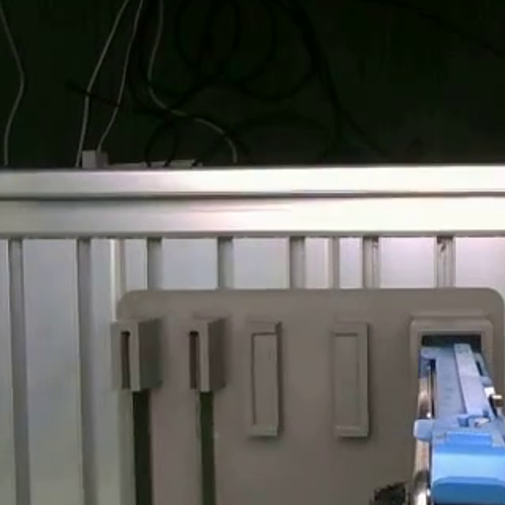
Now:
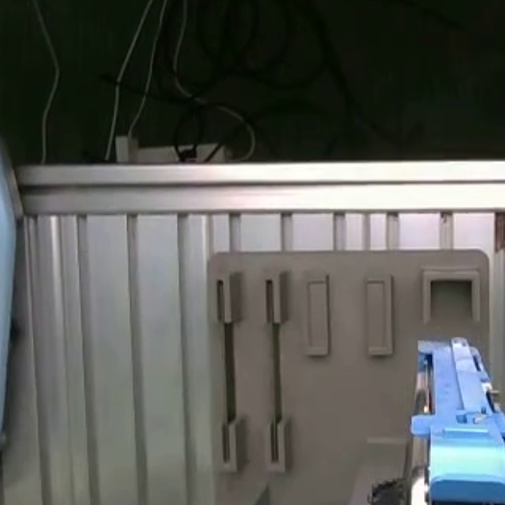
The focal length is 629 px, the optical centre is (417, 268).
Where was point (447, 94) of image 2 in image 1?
[447, 105]
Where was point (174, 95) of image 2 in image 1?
[149, 107]
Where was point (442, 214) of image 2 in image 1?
[439, 239]
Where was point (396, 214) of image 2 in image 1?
[376, 239]
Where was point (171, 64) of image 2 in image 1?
[146, 72]
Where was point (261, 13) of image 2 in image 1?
[245, 17]
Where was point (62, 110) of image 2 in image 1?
[26, 122]
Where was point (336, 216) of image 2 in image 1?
[293, 241]
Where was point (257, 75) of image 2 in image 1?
[239, 84]
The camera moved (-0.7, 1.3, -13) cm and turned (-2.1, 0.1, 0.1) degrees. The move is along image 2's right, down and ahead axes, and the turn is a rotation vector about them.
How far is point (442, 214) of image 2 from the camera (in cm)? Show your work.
Same point in image 1: (439, 239)
Lens distortion: small
Corrected for the turn = (439, 239) rotated by (2.1, -0.1, -0.1) degrees = (438, 216)
Disparity in x = 438 - 442 = -4 px, too small to triangulate
Estimated depth ≈ 46.4 cm
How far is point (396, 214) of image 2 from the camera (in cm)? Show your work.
Same point in image 1: (376, 239)
Lens distortion: small
Corrected for the turn = (376, 239) rotated by (2.1, -0.1, -0.1) degrees = (375, 216)
Disparity in x = 375 - 396 = -21 px
Pixels from centre = 375 - 417 = -42 px
Depth = (focal length * move right - pixels from centre * move ahead) / disparity = (629 * (-0.7) - (-42) * (-13)) / (-21) = (-440.3 - 546) / (-21) = -986.3 / (-21) = 47.0 cm
